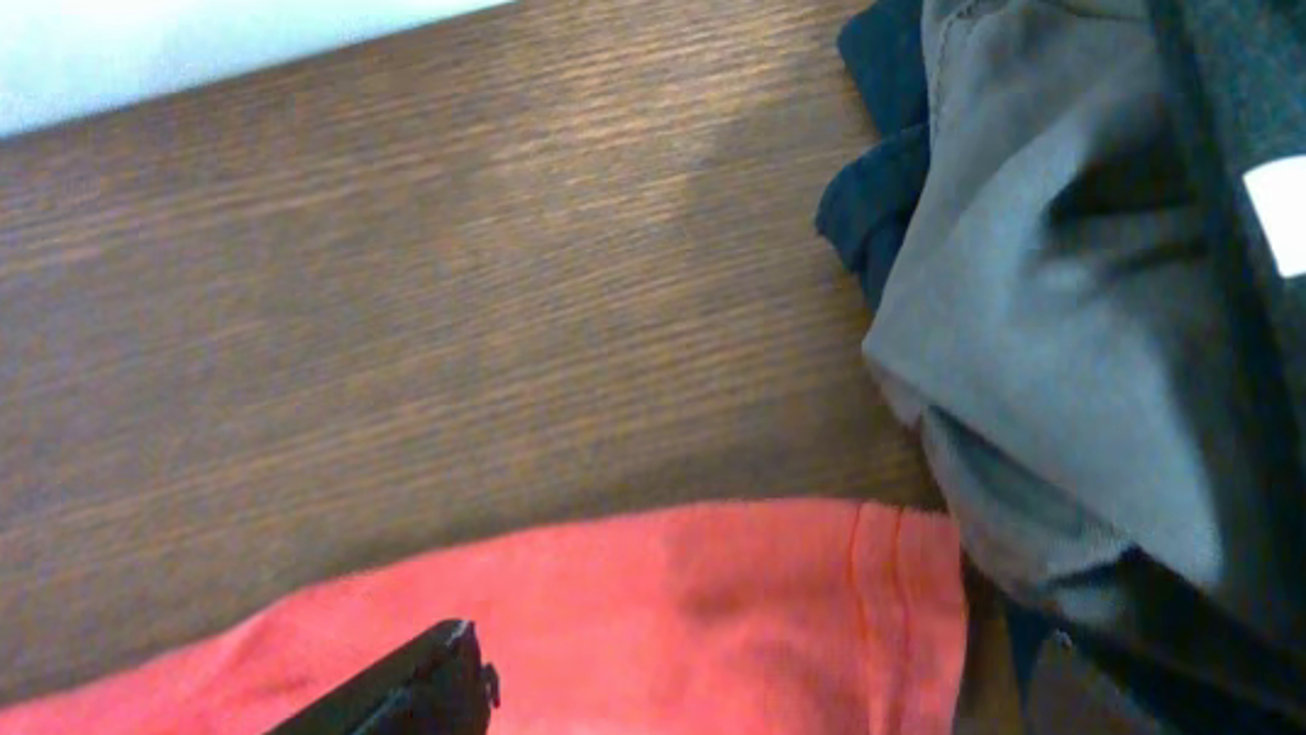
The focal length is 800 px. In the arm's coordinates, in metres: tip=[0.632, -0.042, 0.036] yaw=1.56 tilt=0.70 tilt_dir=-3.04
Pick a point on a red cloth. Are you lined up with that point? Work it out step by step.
Red cloth: pixel (723, 640)
Going straight down, the gripper lands at: (778, 644)
Offset right in the image ≈ -0.009 m
Offset up in the image ≈ 0.000 m
Image right, in the arm's axes = (cos(yaw), sin(yaw)) = (cos(1.56), sin(1.56)) = (0.011, 1.000)
Image up, in the arm's axes = (-sin(yaw), cos(yaw)) = (-1.000, 0.011)
Move = offset right × image right + offset up × image up = -0.009 × (0.011, 1.000) + 0.000 × (-1.000, 0.011) = (0.000, -0.009) m
New position = tip + move = (0.632, -0.042) + (0.000, -0.009) = (0.632, -0.051) m
Length of the move = √(0.000² + (-0.009)²) = 0.009 m
Lined up (within 0.02 m)? 0.009 < 0.02, so yes
